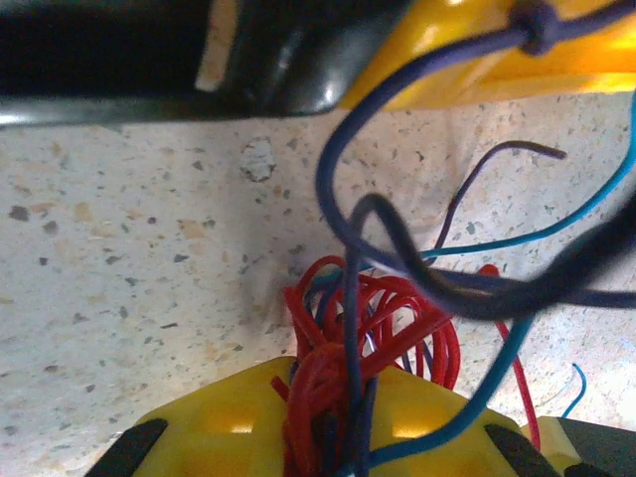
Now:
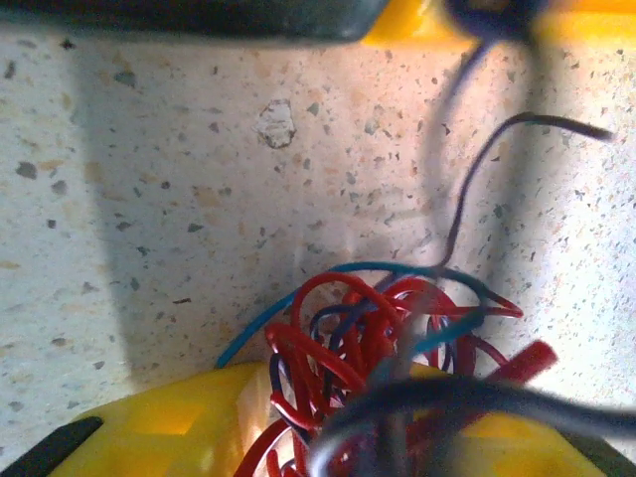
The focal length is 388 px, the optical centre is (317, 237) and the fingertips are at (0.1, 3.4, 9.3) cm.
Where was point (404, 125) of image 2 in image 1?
[380, 154]
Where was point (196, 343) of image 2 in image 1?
[183, 363]
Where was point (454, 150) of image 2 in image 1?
[428, 174]
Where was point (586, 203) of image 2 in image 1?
[555, 216]
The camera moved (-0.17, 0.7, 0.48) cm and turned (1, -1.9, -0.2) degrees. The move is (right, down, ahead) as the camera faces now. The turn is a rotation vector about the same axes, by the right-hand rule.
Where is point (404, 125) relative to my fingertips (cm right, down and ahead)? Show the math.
Match in image 1: (380, 154)
Lens distortion: small
With the camera's turn undone = (380, 154) rotated by (-1, 1.9, 0.2) degrees = (393, 161)
Shift in y = 161 - 125 = 36 px
Pixels from centre = 161 - 237 = -76 px
Depth = (focal length · move down - pixels from centre · move ahead) / shift = (388 · 0.7 - (-76) · 0.48) / 36 = (271.6 - (-36.48)) / 36 = 308.08 / 36 = 8.6 cm
Right of the camera = (x - centre x) · depth / focal length = (404 - 317) · 8.6 / 388 = 1.9 cm
Down from the camera = (y - centre y) · depth / focal length = (125 - 237) · 8.6 / 388 = -2.5 cm
Offset = (right, down, depth) - fingertips = (1.9, -2.5, 8.6) - (0.1, 3.4, 9.3) = (1.8, -5.9, -0.7) cm
Would closing now pinch that exact spot? no
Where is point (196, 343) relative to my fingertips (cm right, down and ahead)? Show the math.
Match in image 1: (183, 363)
Lens distortion: small
With the camera's turn undone = (183, 363) rotated by (-1, 1.9, 0.2) degrees = (196, 369)
Shift in y = 369 - 343 = 26 px
Pixels from centre = 369 - 237 = 132 px
Depth = (focal length · move down - pixels from centre · move ahead) / shift = (388 · 0.7 - 132 · 0.48) / 26 = (271.6 - 63.36) / 26 = 208.24 / 26 = 8.0 cm
Right of the camera = (x - centre x) · depth / focal length = (196 - 317) · 8.0 / 388 = -2.5 cm
Down from the camera = (y - centre y) · depth / focal length = (343 - 237) · 8.0 / 388 = 2.2 cm
Offset = (right, down, depth) - fingertips = (-2.5, 2.2, 8.0) - (0.1, 3.4, 9.3) = (-2.6, -1.2, -1.3) cm
Would closing now pinch that exact spot? maybe
